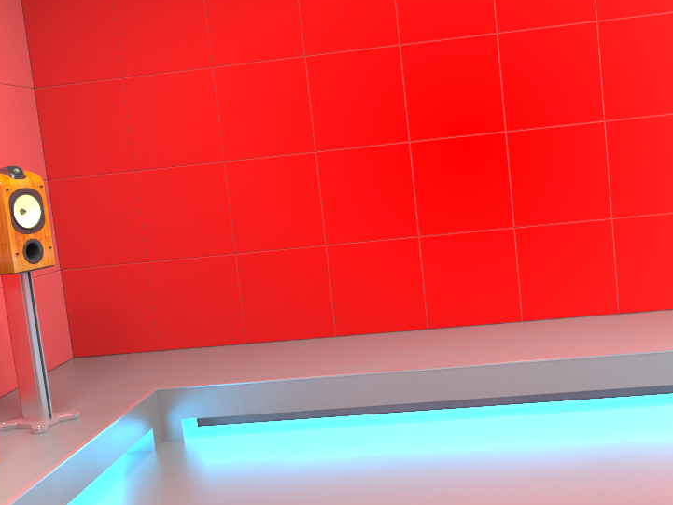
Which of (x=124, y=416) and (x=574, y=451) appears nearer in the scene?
(x=574, y=451)

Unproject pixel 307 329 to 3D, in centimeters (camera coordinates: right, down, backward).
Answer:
(-16, 42, -451)

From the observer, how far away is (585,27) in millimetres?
4087

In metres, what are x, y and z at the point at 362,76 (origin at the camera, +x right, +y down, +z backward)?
(0.14, -0.92, -4.29)

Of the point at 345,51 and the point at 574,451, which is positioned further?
the point at 345,51

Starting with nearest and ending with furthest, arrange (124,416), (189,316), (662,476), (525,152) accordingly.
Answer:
(662,476)
(124,416)
(525,152)
(189,316)

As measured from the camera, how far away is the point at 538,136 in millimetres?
4193

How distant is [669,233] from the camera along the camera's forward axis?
13.6 ft

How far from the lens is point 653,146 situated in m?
4.11

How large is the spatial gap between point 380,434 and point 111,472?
3.74 ft

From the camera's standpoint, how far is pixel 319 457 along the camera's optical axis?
340 centimetres

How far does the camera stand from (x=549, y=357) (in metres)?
3.54

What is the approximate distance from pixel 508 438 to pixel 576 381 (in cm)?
42

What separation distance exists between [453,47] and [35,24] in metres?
2.24

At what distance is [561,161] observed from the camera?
4.19 metres

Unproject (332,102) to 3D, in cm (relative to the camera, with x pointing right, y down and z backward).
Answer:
(-2, -79, -433)

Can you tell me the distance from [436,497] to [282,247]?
6.33 feet

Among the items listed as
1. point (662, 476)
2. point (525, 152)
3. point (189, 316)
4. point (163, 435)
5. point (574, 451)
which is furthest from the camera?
point (189, 316)

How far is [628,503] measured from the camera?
264cm

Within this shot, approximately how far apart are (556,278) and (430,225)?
2.34 feet

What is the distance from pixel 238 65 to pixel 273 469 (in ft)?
7.04

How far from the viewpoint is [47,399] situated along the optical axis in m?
3.46
